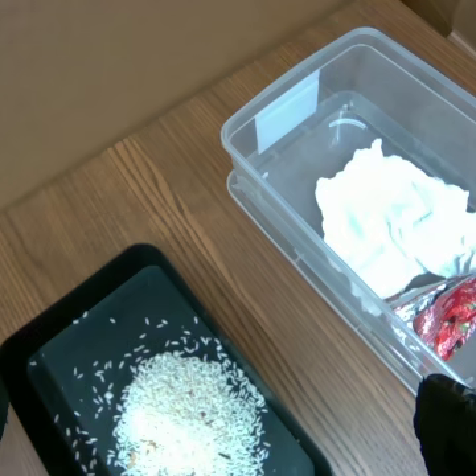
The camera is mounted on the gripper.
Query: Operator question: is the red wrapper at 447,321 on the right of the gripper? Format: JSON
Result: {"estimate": true}
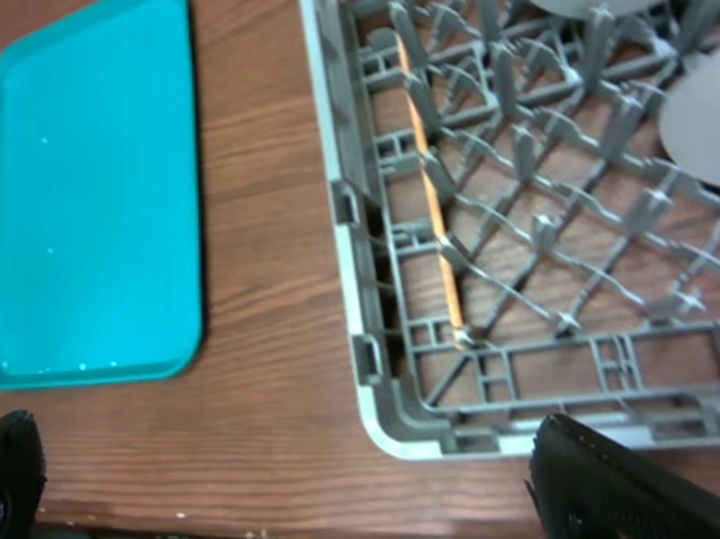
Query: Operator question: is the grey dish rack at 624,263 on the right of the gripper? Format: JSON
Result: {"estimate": true}
